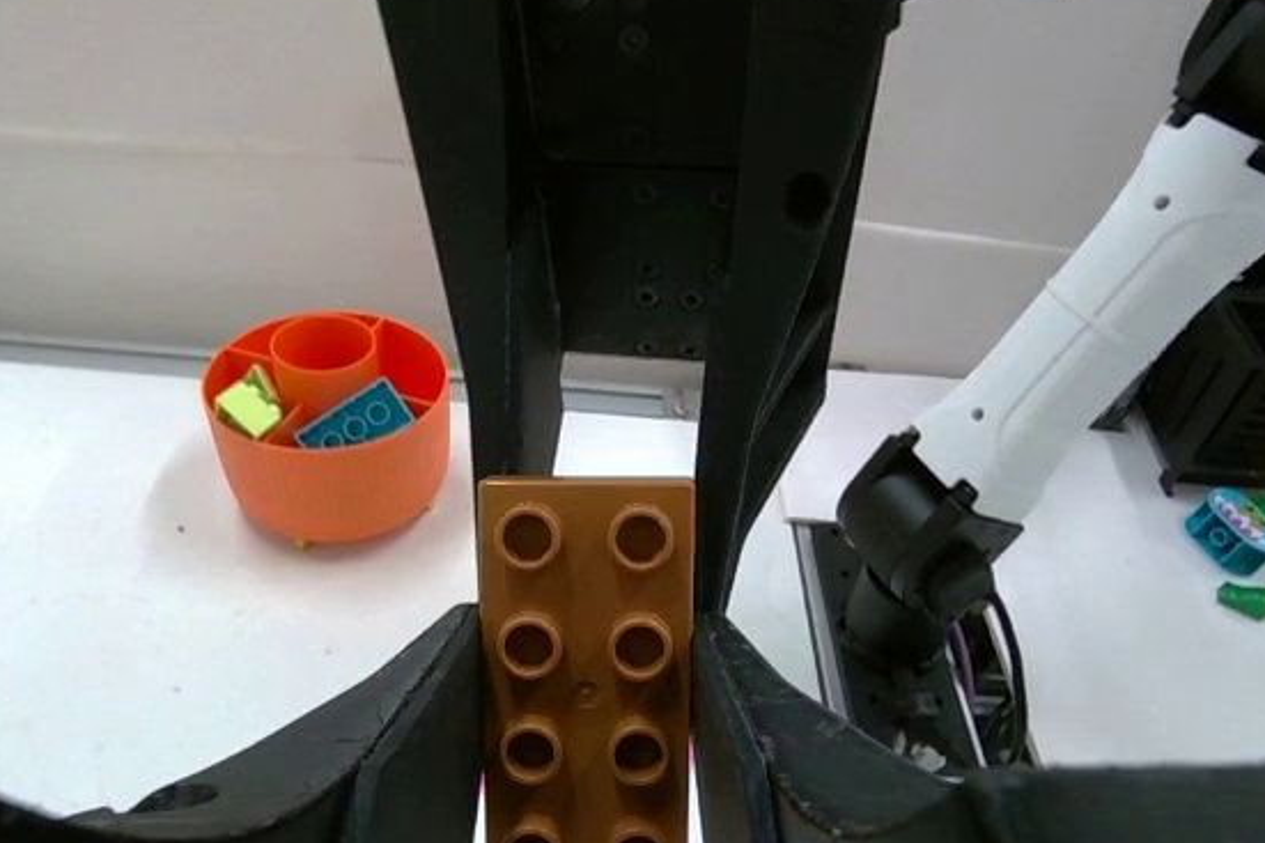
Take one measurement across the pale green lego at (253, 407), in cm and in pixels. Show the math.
Real span ≈ 3.6 cm
Endpoints: (233, 383), (273, 431)
Span in the image = √((273 − 233)² + (431 − 383)²) = 62 px
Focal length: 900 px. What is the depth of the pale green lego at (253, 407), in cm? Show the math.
Depth = focal length × real span ÷ span in the image = 900 × 3.6 ÷ 62 = 52.3 cm
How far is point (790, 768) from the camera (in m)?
0.078
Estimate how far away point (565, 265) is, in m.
0.182
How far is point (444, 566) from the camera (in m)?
0.587
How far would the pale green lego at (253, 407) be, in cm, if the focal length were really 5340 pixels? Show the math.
Depth = focal length × real span ÷ span in the image = 5340 × 3.6 ÷ 62 = 310.1 cm
